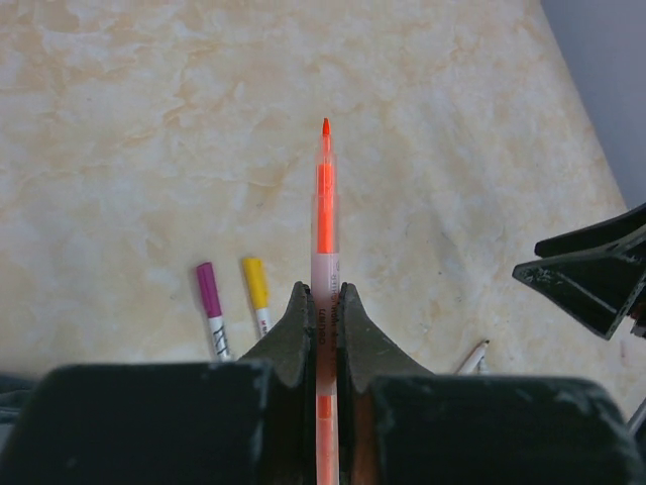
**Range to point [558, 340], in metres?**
The camera is 0.479 m from point [558, 340].

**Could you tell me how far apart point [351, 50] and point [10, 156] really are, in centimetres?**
31.3 cm

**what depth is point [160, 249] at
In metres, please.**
Depth: 0.291 m.

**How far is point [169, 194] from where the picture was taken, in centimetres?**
Somewhere near 30.1 cm.

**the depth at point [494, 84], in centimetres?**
I'd say 50.6 cm.

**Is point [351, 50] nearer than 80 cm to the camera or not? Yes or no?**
yes

